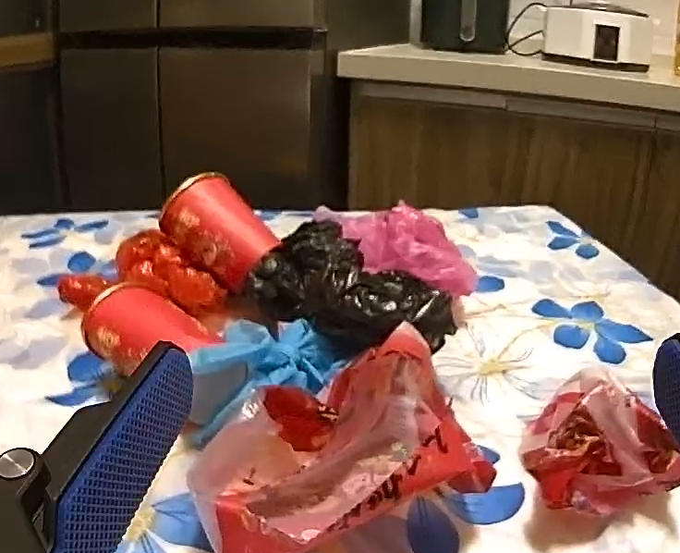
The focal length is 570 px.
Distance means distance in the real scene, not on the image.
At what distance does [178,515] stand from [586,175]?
3.168ft

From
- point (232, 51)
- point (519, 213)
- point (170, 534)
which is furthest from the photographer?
point (232, 51)

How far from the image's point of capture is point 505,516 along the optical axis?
267mm

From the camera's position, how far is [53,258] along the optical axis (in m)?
0.50

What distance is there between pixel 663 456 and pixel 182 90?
1069 mm

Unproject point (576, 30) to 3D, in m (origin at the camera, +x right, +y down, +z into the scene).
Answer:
(0.516, -0.538, 1.078)

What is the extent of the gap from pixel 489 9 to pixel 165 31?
751 millimetres

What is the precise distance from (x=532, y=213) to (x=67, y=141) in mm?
1126

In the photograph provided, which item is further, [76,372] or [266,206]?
[266,206]

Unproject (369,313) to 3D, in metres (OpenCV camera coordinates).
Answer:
(0.015, 0.020, 0.301)

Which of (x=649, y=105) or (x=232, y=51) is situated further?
(x=232, y=51)

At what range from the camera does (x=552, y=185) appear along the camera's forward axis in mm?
1017

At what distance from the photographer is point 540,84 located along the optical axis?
93.5 centimetres

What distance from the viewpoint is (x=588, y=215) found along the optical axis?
1.01 m

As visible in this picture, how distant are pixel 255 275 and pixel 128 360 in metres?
0.12

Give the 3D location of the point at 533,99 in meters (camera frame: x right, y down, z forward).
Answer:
(0.357, -0.326, 0.964)

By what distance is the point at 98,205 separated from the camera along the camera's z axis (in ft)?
4.28

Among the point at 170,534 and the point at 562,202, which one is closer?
the point at 170,534

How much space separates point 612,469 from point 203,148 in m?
1.02

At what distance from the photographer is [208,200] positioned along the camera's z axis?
0.42m

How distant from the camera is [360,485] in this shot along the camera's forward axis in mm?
198

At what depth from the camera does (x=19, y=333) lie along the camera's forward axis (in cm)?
37.7

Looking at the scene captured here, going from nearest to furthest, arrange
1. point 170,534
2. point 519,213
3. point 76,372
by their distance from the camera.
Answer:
point 170,534 < point 76,372 < point 519,213
